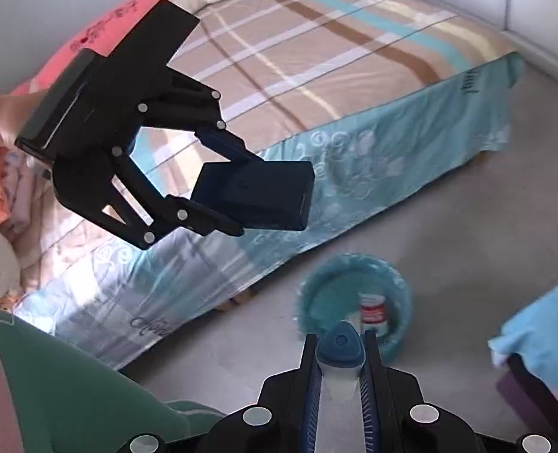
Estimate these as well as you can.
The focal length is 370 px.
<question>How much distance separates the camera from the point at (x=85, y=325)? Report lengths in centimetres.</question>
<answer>85.5 cm</answer>
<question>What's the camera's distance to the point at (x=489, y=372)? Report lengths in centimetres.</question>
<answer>78.6 cm</answer>
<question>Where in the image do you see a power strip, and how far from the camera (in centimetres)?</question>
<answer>This image doesn't seem to have a power strip in it.</answer>
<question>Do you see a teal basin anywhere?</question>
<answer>yes</answer>
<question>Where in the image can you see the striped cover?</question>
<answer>(x=311, y=51)</answer>
